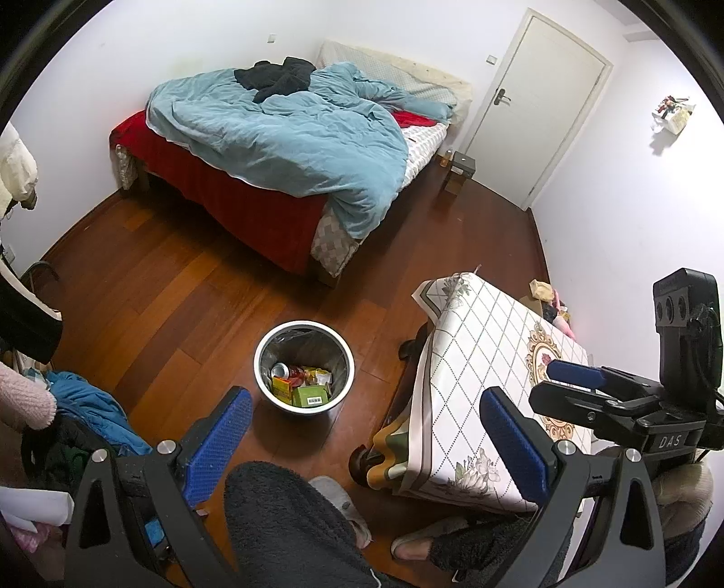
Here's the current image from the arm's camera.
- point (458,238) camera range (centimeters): 166.9
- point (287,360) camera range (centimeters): 78.7
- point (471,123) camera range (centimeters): 205.9
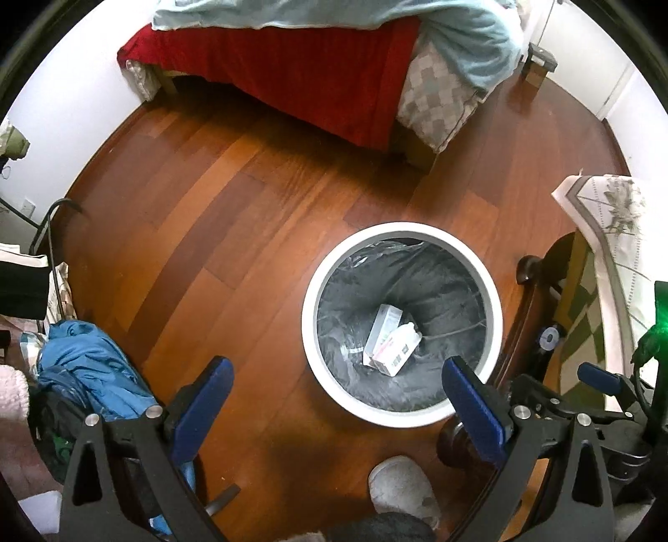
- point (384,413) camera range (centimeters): 25.0
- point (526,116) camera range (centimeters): 78.0
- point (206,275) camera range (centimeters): 58.9
